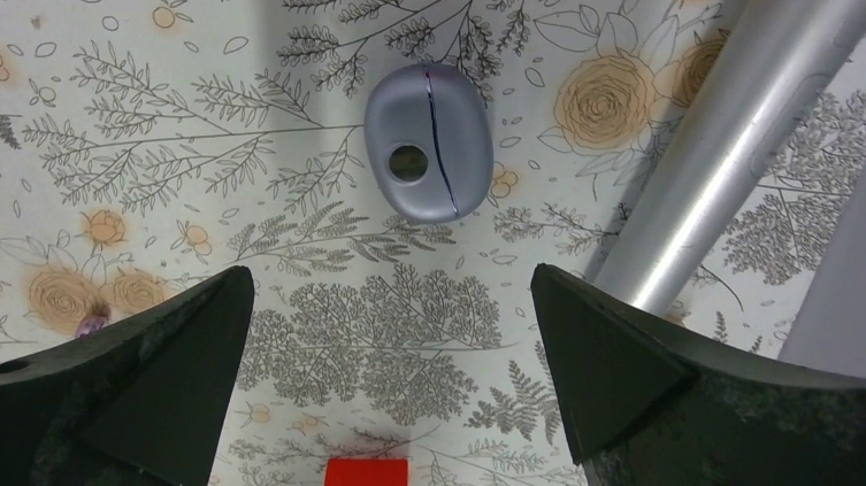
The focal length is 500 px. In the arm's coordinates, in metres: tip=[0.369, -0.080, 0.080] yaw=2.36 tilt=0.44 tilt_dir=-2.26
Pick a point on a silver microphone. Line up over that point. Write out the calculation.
Silver microphone: pixel (811, 9)
Spot straight below the gripper: (399, 203)
Error right in the picture ~ 0.130 m
Error up in the picture ~ 0.072 m
Picture right, in the arm's axes = (cos(yaw), sin(yaw)) = (cos(2.36), sin(2.36)) = (-0.710, 0.704)
Picture up, in the arm's axes = (-sin(yaw), cos(yaw)) = (-0.704, -0.710)
Move = error right * picture right + error up * picture up = 0.130 * (-0.710, 0.704) + 0.072 * (-0.704, -0.710) = (-0.143, 0.040) m
Target = tip + move = (0.369, -0.080) + (-0.143, 0.040) = (0.226, -0.040) m
Distance to move = sqrt((-0.143)**2 + 0.040**2) = 0.148 m
Lined up to begin with (within 0.02 m)? 0.148 >= 0.02, so no
